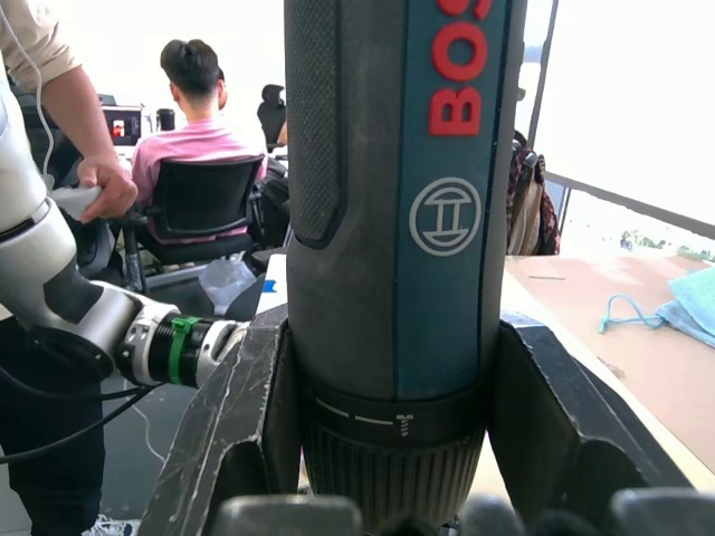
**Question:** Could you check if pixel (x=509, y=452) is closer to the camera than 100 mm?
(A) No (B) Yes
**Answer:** B

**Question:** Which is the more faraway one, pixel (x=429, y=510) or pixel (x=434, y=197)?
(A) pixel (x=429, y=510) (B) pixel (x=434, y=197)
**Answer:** A

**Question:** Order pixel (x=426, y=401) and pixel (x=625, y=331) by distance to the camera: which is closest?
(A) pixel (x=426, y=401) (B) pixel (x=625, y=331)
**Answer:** A

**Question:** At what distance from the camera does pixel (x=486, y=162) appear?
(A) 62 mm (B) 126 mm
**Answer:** A

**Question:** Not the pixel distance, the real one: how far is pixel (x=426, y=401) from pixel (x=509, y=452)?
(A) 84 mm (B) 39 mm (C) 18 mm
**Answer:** C

